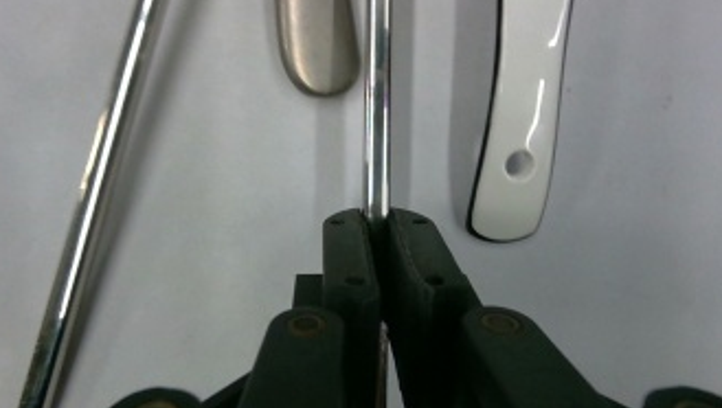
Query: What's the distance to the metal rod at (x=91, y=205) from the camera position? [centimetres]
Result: around 11.9 centimetres
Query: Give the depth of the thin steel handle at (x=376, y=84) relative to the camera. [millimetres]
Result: around 115 millimetres
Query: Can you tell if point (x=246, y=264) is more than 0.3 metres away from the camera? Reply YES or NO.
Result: NO
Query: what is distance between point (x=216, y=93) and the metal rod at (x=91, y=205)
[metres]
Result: around 0.044 metres
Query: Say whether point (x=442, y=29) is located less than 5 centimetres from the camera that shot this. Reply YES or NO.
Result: NO
